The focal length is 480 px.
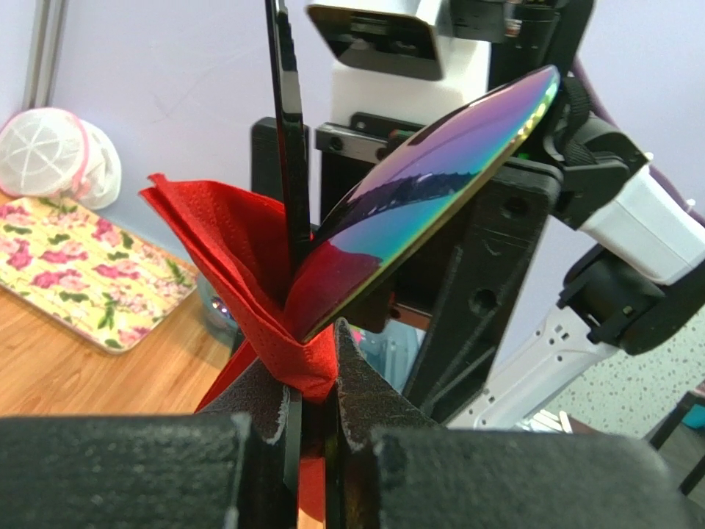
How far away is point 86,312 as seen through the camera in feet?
1.999

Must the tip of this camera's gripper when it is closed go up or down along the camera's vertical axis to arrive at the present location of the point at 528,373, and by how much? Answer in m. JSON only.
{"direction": "down", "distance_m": 0.094}

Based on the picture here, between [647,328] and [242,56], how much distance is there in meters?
0.625

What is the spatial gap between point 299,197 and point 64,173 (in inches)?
29.51

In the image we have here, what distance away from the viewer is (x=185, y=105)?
74.4cm

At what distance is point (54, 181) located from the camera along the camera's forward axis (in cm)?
70.0

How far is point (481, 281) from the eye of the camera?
0.168 m

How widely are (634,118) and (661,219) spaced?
1.311 ft

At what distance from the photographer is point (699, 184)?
2.362ft

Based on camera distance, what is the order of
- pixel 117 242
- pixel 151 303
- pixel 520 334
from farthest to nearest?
1. pixel 520 334
2. pixel 117 242
3. pixel 151 303

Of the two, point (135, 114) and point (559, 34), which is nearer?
point (559, 34)

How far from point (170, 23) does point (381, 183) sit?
0.745 metres

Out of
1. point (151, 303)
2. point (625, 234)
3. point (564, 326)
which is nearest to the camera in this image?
point (625, 234)

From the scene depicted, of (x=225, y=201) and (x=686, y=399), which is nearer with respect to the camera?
(x=225, y=201)

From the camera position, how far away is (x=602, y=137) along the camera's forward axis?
0.864ft

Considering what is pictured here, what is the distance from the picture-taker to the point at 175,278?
29.39 inches

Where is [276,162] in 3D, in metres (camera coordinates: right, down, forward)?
(-0.029, -0.039, 0.181)

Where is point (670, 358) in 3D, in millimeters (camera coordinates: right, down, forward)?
(1560, 467, 2448)

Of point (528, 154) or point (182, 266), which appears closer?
point (528, 154)

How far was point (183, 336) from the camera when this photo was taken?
2.195 ft

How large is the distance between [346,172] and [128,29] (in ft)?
2.246

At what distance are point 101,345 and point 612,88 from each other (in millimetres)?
762

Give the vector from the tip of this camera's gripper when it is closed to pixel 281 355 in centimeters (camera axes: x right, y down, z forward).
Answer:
(-0.2, -0.3, -5.7)

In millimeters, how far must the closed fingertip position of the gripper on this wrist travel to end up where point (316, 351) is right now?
56

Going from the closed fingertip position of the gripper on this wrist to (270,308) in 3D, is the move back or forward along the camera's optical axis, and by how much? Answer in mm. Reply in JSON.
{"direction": "back", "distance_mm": 53}

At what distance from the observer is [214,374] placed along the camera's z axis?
25.38 inches

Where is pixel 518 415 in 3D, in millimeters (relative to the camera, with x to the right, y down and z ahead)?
(180, 165, 532)
